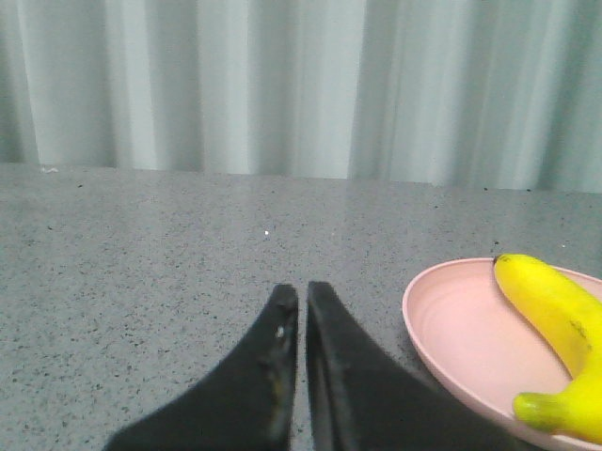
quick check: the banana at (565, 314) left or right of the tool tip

Right, no doubt.

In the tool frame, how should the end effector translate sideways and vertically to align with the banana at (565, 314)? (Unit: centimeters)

Go 18.3 cm right and 10.9 cm down.

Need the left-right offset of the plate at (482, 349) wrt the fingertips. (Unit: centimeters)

Looks like 13.3 cm right.

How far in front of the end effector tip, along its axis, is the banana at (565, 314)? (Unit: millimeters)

174 mm or so.

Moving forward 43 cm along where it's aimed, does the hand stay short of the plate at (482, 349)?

no

